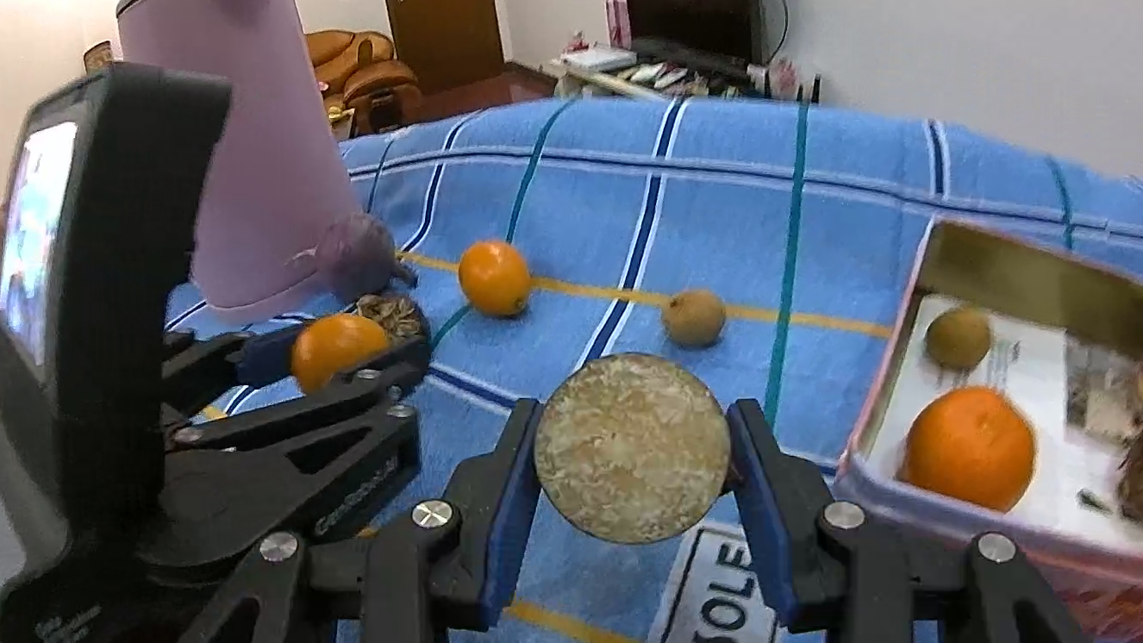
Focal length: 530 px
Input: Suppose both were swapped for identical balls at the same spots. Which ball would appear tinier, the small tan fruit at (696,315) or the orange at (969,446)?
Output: The small tan fruit.
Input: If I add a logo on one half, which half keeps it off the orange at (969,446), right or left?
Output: Left.
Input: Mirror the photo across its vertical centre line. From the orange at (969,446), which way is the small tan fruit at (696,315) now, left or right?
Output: Right.
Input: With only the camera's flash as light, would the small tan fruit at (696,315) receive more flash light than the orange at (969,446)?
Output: No.
